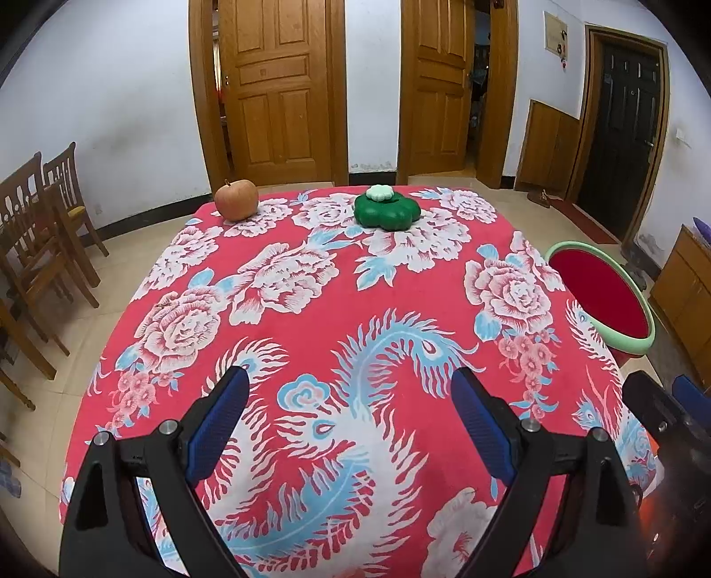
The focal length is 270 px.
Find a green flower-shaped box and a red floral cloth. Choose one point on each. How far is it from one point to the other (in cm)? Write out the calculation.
Green flower-shaped box: at (393, 213), depth ≈ 34.5 cm
Red floral cloth: at (349, 464), depth ≈ 15.0 cm
Gap in the image plane ≈ 22.1 cm
Depth gap = 34.5 - 15.0 = 19.5 cm
Distance = √(gap in the image plane² + depth gap²) = √(22.1² + 19.5²) = 29.5 cm
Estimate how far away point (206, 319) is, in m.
0.242
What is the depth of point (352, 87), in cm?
137.2
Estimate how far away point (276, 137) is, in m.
1.754
